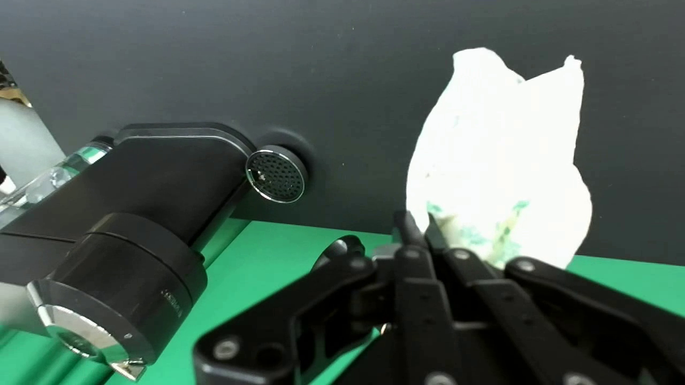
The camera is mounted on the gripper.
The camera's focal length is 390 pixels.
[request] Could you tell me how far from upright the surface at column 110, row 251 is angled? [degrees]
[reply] approximately 6°
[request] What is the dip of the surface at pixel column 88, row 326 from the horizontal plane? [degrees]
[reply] approximately 15°
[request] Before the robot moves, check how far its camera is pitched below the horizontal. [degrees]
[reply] approximately 47°
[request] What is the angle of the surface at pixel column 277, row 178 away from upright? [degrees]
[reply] approximately 88°
